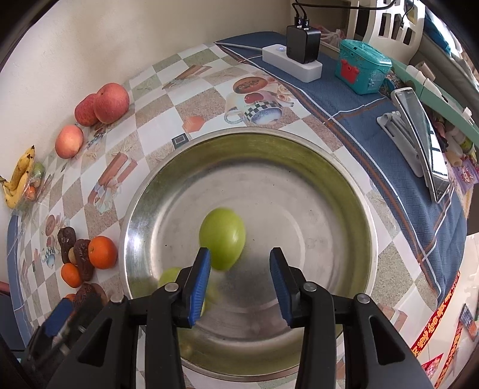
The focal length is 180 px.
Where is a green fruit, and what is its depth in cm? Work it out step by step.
Pixel: (223, 236)
Edge pixels: (209, 212), (237, 261)
Span in the image = √((237 - 209)² + (261 - 212)²) = 56 px
Real span ≈ 4.5 cm
Distance = focal length × real span / span in the image = 180 × 4.5 / 56 = 14.5 cm
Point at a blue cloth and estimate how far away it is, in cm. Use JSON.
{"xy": [359, 105], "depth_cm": 21.1}
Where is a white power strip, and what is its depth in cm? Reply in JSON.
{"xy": [292, 63], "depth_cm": 22.7}
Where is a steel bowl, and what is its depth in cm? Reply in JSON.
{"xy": [338, 191], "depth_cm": 15.2}
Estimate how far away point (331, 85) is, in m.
0.231
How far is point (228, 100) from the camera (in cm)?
22.5
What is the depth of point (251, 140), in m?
0.176
